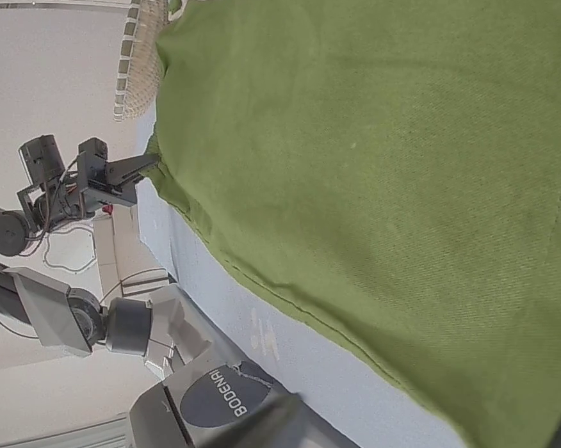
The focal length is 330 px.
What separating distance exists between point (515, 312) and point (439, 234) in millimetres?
33

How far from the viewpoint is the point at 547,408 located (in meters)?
0.061

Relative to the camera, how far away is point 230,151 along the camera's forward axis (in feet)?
0.738

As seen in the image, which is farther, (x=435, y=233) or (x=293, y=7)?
(x=293, y=7)

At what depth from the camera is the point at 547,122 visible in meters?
0.059

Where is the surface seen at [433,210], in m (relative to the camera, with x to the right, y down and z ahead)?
(0.046, -0.004, 0.093)

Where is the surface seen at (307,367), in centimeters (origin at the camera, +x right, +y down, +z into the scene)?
(1.2, 8.4, 19.0)

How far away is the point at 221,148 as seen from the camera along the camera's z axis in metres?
0.238

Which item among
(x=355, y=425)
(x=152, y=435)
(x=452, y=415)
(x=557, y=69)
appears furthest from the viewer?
(x=152, y=435)

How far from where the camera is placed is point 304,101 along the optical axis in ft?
0.499

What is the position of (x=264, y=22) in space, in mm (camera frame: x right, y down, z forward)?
(-17, -121, 193)

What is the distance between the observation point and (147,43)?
0.523 metres

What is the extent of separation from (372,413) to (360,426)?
17 mm

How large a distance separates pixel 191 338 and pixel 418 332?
35.9 cm

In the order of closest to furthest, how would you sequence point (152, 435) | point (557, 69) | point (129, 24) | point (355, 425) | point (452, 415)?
1. point (557, 69)
2. point (452, 415)
3. point (355, 425)
4. point (152, 435)
5. point (129, 24)

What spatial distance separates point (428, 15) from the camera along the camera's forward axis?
89 mm

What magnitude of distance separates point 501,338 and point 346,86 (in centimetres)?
10.9

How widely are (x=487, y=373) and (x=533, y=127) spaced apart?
7.2 centimetres

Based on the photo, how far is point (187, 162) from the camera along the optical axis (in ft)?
0.987

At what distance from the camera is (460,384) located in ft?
0.291

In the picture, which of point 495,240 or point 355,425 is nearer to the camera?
point 495,240

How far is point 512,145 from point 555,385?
65 mm

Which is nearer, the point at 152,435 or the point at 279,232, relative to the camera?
the point at 279,232
